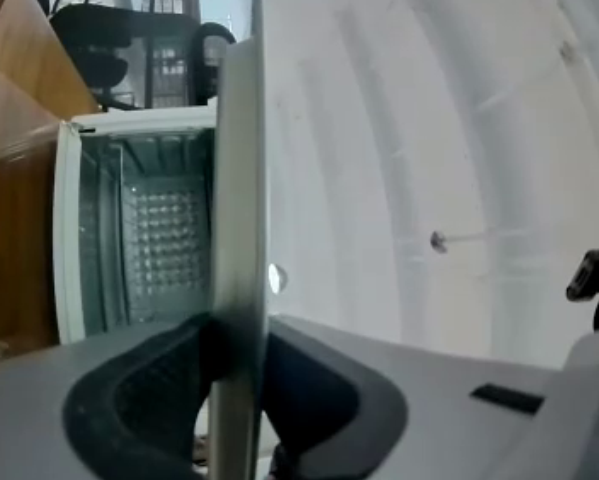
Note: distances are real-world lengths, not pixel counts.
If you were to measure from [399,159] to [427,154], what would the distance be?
1.504 ft

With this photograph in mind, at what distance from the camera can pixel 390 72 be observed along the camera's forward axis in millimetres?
2970

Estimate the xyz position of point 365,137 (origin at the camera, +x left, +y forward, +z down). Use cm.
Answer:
(-102.8, 368.9, -148.4)

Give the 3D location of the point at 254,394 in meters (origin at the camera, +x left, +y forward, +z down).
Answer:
(0.015, 0.101, 0.065)

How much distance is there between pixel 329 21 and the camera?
11.082 ft

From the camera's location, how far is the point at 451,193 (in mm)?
2691

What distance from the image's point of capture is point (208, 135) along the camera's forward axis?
13.22 inches

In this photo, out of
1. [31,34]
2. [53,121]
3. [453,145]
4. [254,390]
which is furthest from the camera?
[453,145]

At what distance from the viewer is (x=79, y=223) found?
9.71 inches

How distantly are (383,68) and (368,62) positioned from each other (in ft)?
1.102

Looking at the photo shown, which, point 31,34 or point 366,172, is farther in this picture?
point 366,172

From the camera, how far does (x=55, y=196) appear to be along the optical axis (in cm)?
21.4

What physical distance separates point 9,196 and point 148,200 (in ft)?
1.034

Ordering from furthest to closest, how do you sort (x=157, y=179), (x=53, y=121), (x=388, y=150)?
(x=388, y=150)
(x=157, y=179)
(x=53, y=121)

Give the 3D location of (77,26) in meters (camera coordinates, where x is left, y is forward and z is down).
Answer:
(0.683, 0.432, -0.686)

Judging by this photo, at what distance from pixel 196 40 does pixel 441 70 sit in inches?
109.90

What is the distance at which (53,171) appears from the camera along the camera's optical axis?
22.6 cm

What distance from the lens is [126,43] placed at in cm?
53.2

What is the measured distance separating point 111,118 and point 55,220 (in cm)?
15.7

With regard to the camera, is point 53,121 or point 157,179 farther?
point 157,179

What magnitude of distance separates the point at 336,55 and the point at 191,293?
177.70 inches

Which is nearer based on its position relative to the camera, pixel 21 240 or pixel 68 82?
pixel 21 240

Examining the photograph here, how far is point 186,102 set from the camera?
0.664 metres
